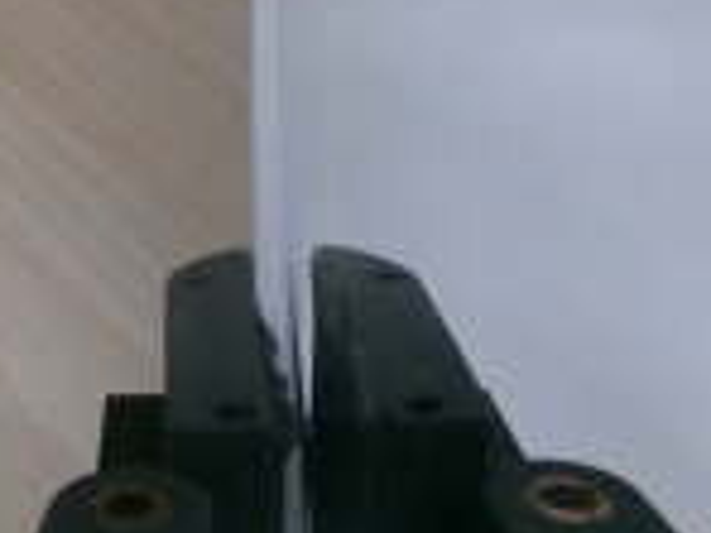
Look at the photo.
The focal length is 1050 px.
Which one's nearer, the spot at pixel (617, 252) or the spot at pixel (497, 501)?
a: the spot at pixel (497, 501)
b: the spot at pixel (617, 252)
=> a
What's the range from the camera to the spot at pixel (641, 280)?
a: 16.8 inches
b: 8.3 inches
=> b
How distant is the spot at pixel (50, 468) from the spot at pixel (708, 199)?
a: 5.5 inches
b: 2.7 inches
=> a
I want to know how far the spot at pixel (127, 69) is from the camera.
a: 8.9 inches
b: 4.7 inches
=> a
